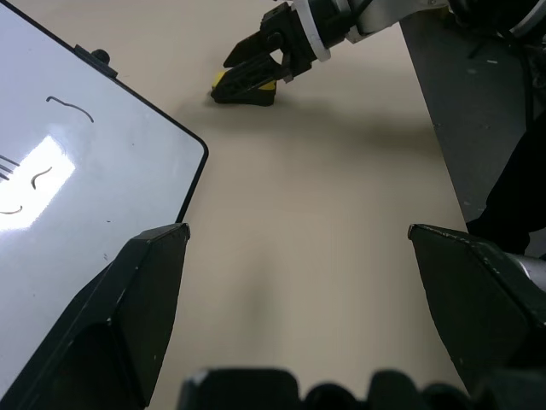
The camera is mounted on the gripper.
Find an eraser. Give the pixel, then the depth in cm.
column 254, row 98, 34.4 centimeters
